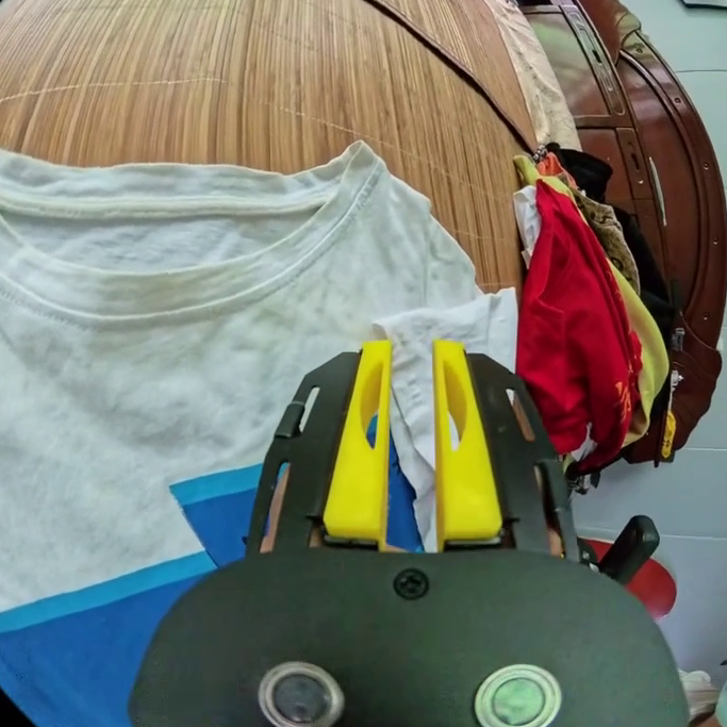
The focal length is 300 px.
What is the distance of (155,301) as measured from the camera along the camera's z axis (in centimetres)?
12.6

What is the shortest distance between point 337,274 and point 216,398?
0.110 meters

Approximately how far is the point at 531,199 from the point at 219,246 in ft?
1.682

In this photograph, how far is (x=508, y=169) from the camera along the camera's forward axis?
1.437ft

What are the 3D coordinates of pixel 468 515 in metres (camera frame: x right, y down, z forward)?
(0.023, 0.036, 0.062)

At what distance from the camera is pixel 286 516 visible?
0.066 metres

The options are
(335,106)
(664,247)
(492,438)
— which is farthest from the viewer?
(664,247)

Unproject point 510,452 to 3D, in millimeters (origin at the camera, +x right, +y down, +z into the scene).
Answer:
(39, 25, 73)

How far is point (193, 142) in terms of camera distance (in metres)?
0.128

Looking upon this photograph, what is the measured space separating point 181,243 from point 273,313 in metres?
0.064

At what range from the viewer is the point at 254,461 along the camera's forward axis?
0.537 feet

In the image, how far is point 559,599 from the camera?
3.8 centimetres

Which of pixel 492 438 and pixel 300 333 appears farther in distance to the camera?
pixel 300 333

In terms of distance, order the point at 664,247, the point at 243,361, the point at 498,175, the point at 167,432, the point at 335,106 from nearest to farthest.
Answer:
the point at 167,432 → the point at 243,361 → the point at 335,106 → the point at 498,175 → the point at 664,247

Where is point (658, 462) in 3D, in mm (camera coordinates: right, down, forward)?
(1265, 465, 860)

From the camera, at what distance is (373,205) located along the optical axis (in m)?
0.213

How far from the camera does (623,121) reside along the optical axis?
0.638m

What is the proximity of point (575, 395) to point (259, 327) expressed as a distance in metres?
0.524

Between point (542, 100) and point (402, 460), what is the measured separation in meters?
1.232

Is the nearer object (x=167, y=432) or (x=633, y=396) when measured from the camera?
(x=167, y=432)

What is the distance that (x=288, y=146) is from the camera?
169 millimetres

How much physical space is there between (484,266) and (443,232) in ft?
0.419
